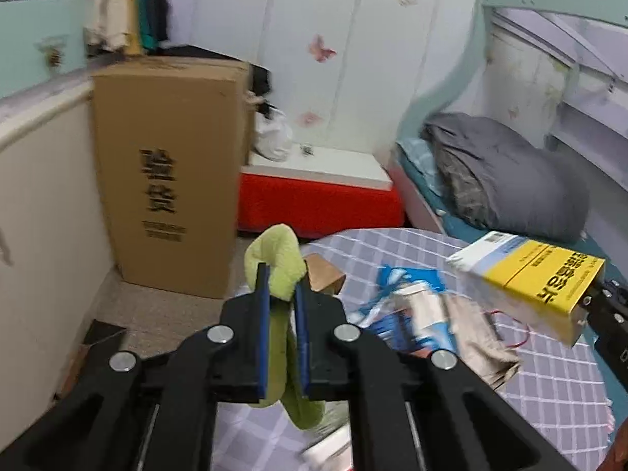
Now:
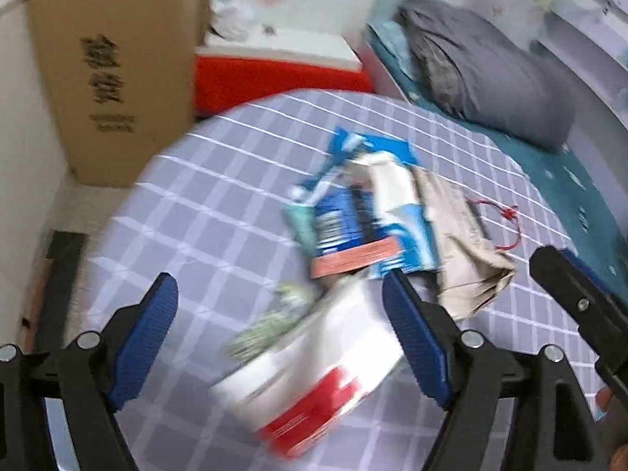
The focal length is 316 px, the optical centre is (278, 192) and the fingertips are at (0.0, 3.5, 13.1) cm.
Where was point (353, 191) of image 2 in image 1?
[397, 316]
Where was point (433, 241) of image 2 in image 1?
[456, 347]
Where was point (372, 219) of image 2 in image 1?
[412, 336]
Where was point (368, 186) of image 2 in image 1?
[408, 311]
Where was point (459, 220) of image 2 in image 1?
[476, 330]
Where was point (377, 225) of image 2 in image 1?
[415, 341]
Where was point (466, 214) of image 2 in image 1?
[483, 324]
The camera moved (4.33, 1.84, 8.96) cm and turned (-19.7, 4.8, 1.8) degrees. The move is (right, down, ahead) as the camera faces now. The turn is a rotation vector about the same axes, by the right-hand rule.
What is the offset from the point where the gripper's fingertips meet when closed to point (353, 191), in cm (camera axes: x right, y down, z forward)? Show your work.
In image 1: (397, 316)
Lens distortion: too large to triangulate
Depth ≈ 24.4 cm
Right of the camera = (x - centre x) × depth / focal length = (353 - 278) × 24.4 / 316 = 5.8 cm
Down from the camera = (y - centre y) × depth / focal length = (191 - 192) × 24.4 / 316 = -0.1 cm
Offset = (right, down, depth) - fingertips = (5.8, -0.1, 24.4) - (0.0, 3.5, 13.1) = (5.8, -3.6, 11.3) cm
Is that point where the fingertips would close? no
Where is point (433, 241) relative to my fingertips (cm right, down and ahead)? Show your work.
In image 1: (456, 347)
Lens distortion: too large to triangulate
Depth ≈ 22.9 cm
Right of the camera ≈ 12.4 cm
Down from the camera ≈ 3.9 cm
Offset = (right, down, depth) - fingertips = (12.4, 3.9, 22.9) - (0.0, 3.5, 13.1) = (12.4, 0.4, 9.8) cm
Is that point where the fingertips would close? no
